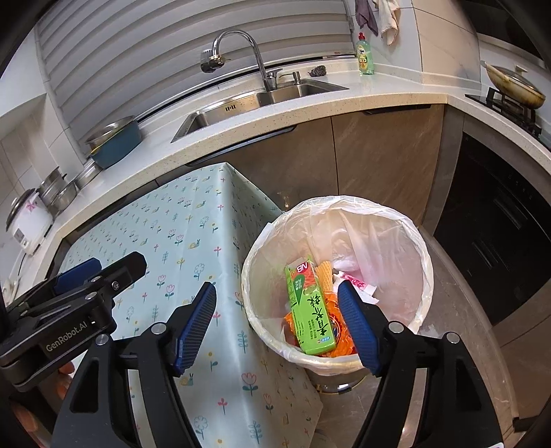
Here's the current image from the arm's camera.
depth reading for the white bag located at <418, 248> = 23.6 cm
viewer distance to the green carton located at <310, 310> = 28.3 cm
pixel <335, 260> to pixel <406, 358> depth separation = 35.4 cm
camera range to pixel <132, 179> = 46.9 cm
pixel <343, 345> range from camera = 23.4 cm
depth at pixel <429, 156> = 66.1 cm
